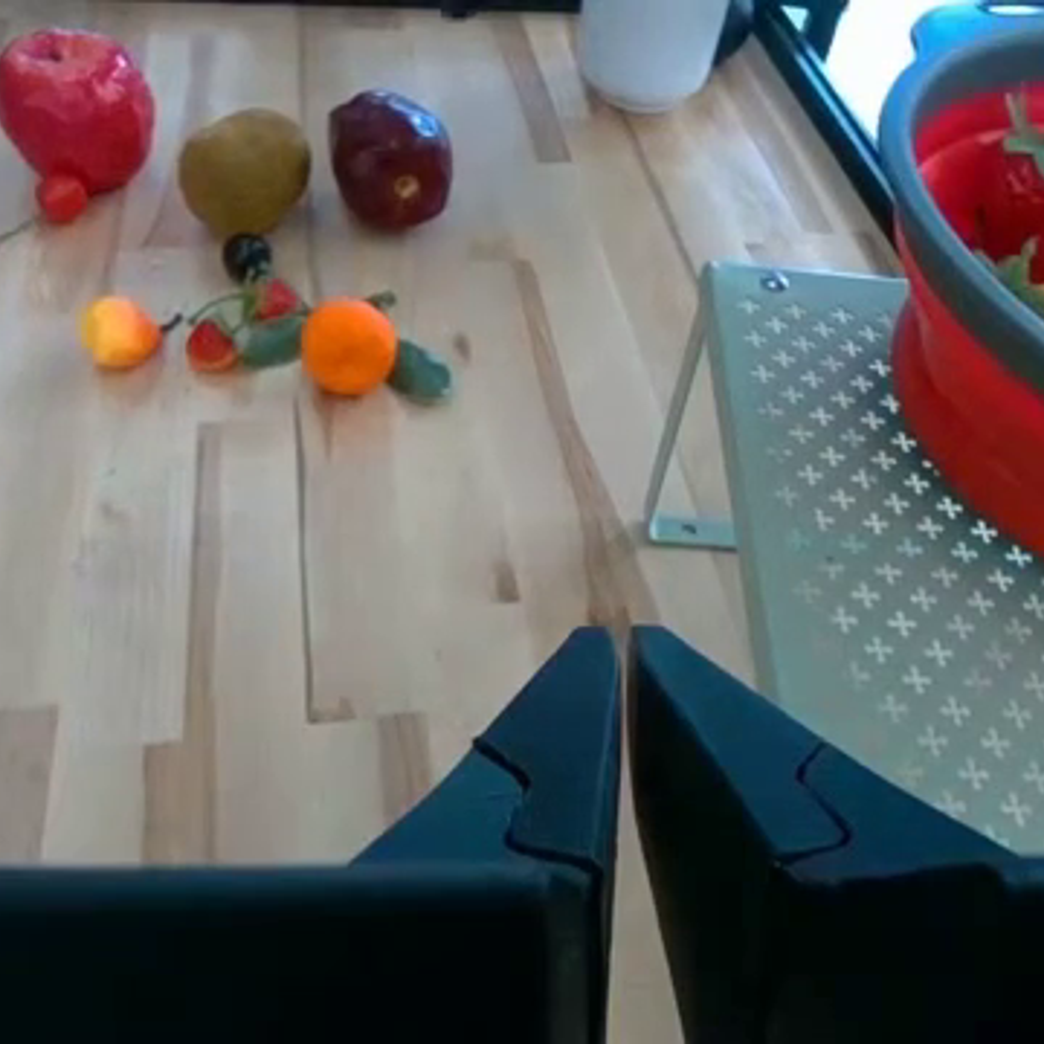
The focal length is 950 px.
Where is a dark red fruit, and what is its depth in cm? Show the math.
Pixel: (392, 149)
Endpoints: (390, 94), (390, 227)
Size in pixels = 227 - 94 = 133 px
Physical size ~ 6.8 cm
Distance = focal length * physical size / size in pixels = 950 * 6.8 / 133 = 48.6 cm
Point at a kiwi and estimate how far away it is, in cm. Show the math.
Pixel: (245, 160)
Endpoints: (187, 204), (306, 144)
Size in pixels = sqrt((306 - 187)**2 + (204 - 144)**2) = 133 px
Physical size ~ 6.9 cm
Distance = focal length * physical size / size in pixels = 950 * 6.9 / 133 = 49.3 cm
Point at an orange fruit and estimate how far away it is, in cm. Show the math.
Pixel: (346, 337)
Endpoints: (349, 300), (349, 395)
Size in pixels = 395 - 300 = 95 px
Physical size ~ 4.3 cm
Distance = focal length * physical size / size in pixels = 950 * 4.3 / 95 = 43.0 cm
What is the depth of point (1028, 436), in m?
0.215
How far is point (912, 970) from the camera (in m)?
0.041
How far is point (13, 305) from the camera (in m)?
0.458
